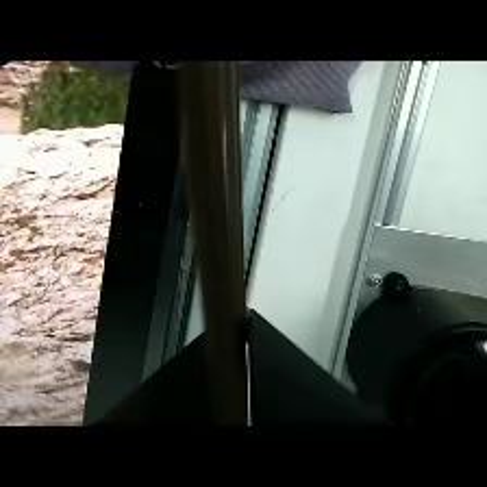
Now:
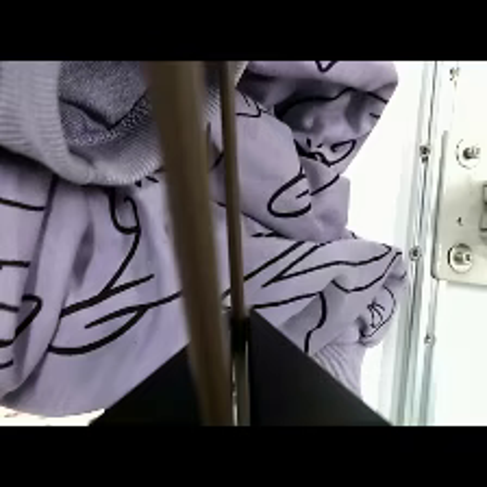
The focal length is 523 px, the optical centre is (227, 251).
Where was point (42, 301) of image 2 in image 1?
out of view
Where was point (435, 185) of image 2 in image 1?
out of view
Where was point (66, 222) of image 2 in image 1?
out of view
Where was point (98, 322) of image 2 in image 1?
out of view
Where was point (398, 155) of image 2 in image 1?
out of view
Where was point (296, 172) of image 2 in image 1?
out of view
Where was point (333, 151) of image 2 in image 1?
out of view
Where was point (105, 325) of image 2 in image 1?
out of view
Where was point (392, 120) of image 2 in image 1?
out of view
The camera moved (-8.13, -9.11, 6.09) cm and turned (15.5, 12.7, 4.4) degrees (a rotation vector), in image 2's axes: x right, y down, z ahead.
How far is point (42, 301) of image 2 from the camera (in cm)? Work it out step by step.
In image 1: out of view, so can't triangulate
Depth ≈ 14.9 cm
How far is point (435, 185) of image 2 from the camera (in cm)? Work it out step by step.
In image 1: out of view, so can't triangulate
Depth ≈ 32.7 cm
